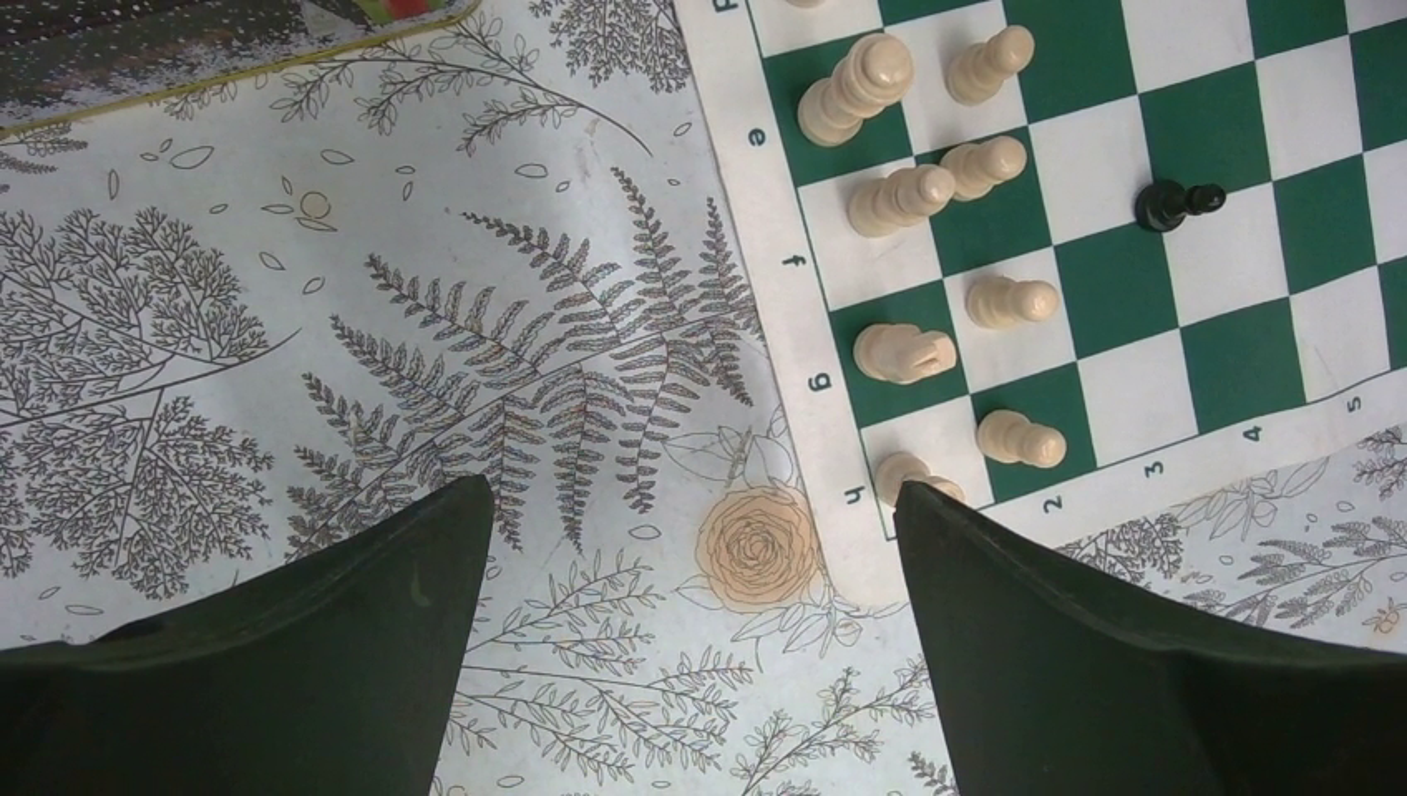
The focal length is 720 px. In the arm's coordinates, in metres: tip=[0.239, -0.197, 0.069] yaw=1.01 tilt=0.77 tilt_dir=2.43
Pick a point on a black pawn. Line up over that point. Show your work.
Black pawn: at (1170, 203)
Where the gripper would land: (668, 444)
Offset right in the picture ≈ 0.150 m
Offset up in the picture ≈ 0.073 m
Picture right, in the arm's axes = (cos(yaw), sin(yaw)) = (cos(1.01), sin(1.01)) = (0.532, 0.847)
Picture up, in the arm's axes = (-sin(yaw), cos(yaw)) = (-0.847, 0.532)
Move = offset right * picture right + offset up * picture up = 0.150 * (0.532, 0.847) + 0.073 * (-0.847, 0.532) = (0.018, 0.166) m
Goal = tip + move = (0.239, -0.197) + (0.018, 0.166) = (0.257, -0.031) m
Distance to move = sqrt(0.018^2 + 0.166^2) = 0.167 m
Already lined up (within 0.02 m)? 0.167 >= 0.02, so no
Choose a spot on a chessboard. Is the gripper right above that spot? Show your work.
Chessboard: at (1208, 368)
Where the gripper would land: (668, 444)
Offset right in the picture ≈ 0.176 m
Offset up in the picture ≈ 0.022 m
Picture right, in the arm's axes = (cos(yaw), sin(yaw)) = (cos(1.01), sin(1.01)) = (0.532, 0.847)
Picture up, in the arm's axes = (-sin(yaw), cos(yaw)) = (-0.847, 0.532)
Move = offset right * picture right + offset up * picture up = 0.176 * (0.532, 0.847) + 0.022 * (-0.847, 0.532) = (0.075, 0.161) m
Goal = tip + move = (0.239, -0.197) + (0.075, 0.161) = (0.314, -0.036) m
Distance to move = sqrt(0.075^2 + 0.161^2) = 0.178 m
Lined up (within 0.02 m)? 0.178 >= 0.02, so no
